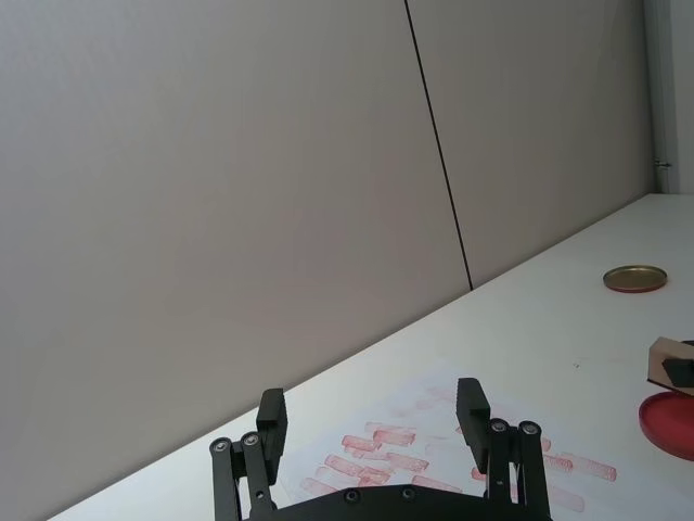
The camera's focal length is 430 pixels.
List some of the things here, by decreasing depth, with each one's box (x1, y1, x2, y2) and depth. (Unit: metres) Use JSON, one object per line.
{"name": "gold metal lid", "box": [603, 265, 667, 293], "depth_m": 0.511}
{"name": "white paper sheet", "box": [280, 369, 694, 521], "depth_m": 0.364}
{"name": "red round ink pad", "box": [639, 392, 694, 461], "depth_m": 0.319}

